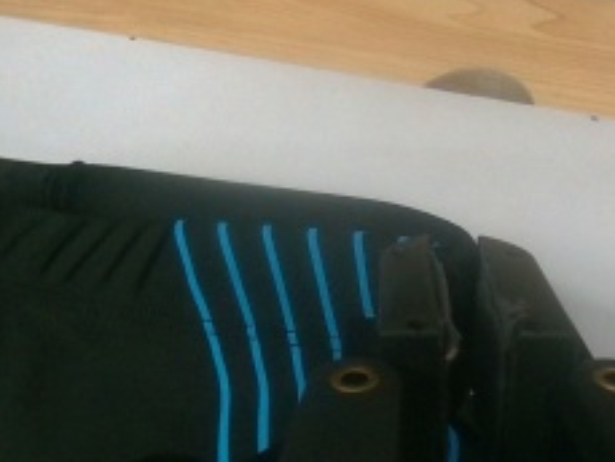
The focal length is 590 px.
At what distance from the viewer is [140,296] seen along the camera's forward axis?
16.3 centimetres

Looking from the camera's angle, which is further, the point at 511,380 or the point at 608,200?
the point at 608,200

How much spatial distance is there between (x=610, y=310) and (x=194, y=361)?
0.351ft

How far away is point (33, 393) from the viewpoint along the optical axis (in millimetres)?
151

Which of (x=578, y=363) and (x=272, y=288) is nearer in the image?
(x=578, y=363)

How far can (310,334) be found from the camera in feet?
0.44

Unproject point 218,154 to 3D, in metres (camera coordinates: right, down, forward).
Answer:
(-0.031, -0.027, 0.218)

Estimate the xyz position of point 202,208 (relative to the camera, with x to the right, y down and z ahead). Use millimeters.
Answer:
(-29, -6, 176)

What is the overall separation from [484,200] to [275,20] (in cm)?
17.1

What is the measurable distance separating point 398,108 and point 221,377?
120 mm

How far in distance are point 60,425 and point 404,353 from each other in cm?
9.7

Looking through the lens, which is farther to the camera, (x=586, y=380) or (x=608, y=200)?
(x=608, y=200)

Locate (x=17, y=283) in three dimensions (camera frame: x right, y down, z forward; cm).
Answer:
(-8.2, 1.5, 18.1)

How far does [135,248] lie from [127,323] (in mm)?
24

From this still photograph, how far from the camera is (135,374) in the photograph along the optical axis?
0.477 ft

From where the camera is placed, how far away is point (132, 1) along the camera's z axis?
0.34 metres

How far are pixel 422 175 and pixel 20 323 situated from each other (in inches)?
4.93

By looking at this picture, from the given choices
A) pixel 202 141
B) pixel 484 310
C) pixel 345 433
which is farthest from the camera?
pixel 202 141

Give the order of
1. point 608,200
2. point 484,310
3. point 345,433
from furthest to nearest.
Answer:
point 608,200
point 484,310
point 345,433

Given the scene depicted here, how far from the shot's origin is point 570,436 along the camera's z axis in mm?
63

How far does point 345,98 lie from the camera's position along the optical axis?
22.0cm

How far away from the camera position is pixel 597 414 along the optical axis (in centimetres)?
6.0

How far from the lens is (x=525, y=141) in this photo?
18.6 centimetres
